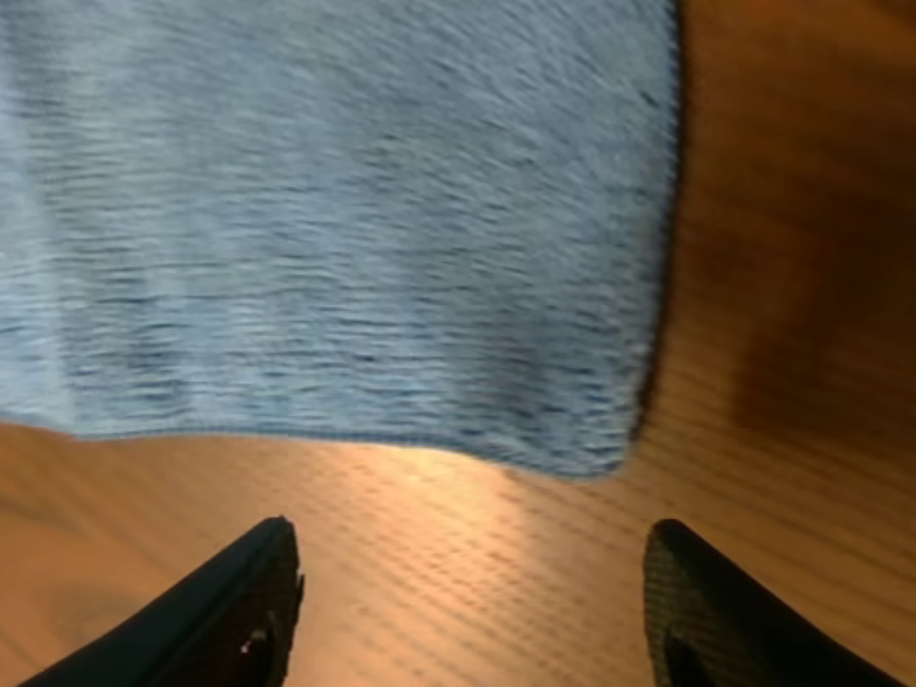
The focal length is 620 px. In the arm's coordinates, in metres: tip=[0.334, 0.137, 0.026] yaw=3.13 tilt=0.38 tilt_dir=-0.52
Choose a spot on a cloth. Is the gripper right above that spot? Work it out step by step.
Cloth: at (249, 216)
Where the gripper would land: (525, 465)
Gap right in the image ≈ -0.065 m
Gap up in the image ≈ 0.050 m
Image right, in the arm's axes = (cos(yaw), sin(yaw)) = (cos(3.13), sin(3.13)) = (-1.000, 0.012)
Image up, in the arm's axes = (-sin(yaw), cos(yaw)) = (-0.012, -1.000)
Move = gap right · image right + gap up · image up = -0.065 · (-1.000, 0.012) + 0.050 · (-0.012, -1.000) = (0.064, -0.051) m
New position = tip + move = (0.334, 0.137) + (0.064, -0.051) = (0.398, 0.086) m
Distance to move = √(0.064² + (-0.051)²) = 0.082 m
Lined up (within 0.02 m)? 0.082 ≥ 0.02, so no
